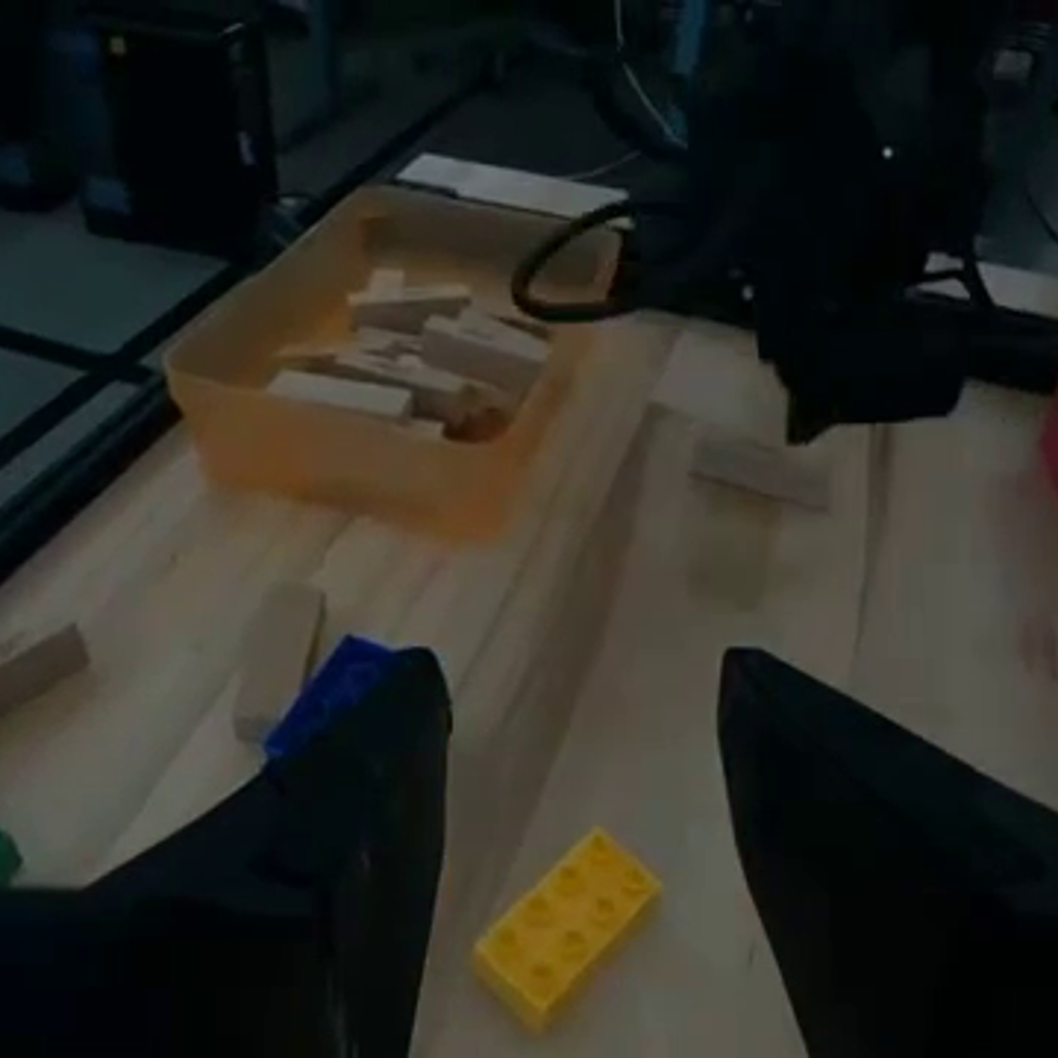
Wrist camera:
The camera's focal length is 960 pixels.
I'm curious how long the small yellow plastic brick is. I need it in inches. Answer: approx. 2.6in
Does the small yellow plastic brick surpass 0.55in in width? Answer: yep
